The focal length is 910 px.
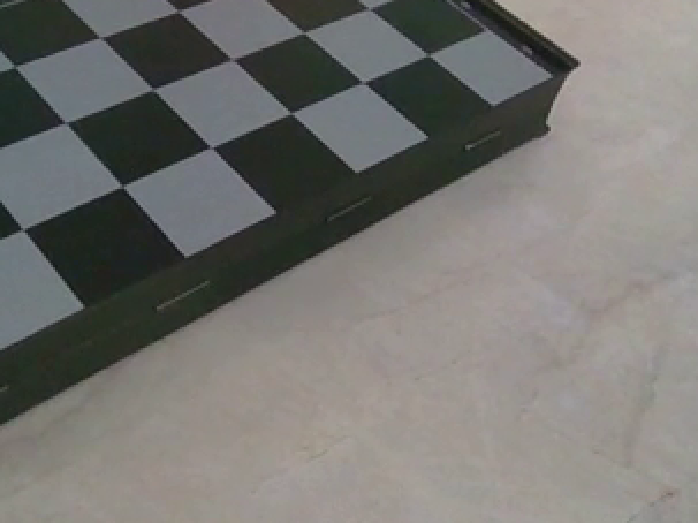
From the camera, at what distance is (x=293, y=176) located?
0.342 m

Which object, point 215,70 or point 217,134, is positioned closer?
point 217,134

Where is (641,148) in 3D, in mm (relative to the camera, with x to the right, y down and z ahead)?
(143, -55, 457)

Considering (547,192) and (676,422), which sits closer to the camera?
(676,422)

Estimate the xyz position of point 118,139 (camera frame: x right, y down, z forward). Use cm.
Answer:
(-8.7, -4.6, 33.8)

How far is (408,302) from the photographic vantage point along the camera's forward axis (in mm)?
364

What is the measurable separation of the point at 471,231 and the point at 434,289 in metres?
0.039

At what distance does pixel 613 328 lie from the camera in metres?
0.375

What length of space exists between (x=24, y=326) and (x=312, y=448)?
0.347 feet

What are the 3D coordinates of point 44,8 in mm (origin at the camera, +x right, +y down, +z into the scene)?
(-131, -109, 383)

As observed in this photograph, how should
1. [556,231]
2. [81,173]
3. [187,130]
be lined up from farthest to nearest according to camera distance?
[556,231] → [187,130] → [81,173]

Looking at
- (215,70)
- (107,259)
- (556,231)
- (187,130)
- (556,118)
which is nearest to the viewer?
(107,259)

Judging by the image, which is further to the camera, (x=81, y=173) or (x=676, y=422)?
(x=676, y=422)

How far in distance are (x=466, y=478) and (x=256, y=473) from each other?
0.240 ft

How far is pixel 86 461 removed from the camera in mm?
293

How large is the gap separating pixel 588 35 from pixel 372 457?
0.307 m

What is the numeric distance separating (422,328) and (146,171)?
0.122 metres

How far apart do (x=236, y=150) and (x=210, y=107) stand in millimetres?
26

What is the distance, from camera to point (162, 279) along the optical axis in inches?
11.93

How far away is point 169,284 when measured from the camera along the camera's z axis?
1.006 feet

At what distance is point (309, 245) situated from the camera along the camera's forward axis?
0.359 meters

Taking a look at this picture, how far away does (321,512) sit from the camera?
11.71 inches

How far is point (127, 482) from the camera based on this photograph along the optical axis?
0.955ft
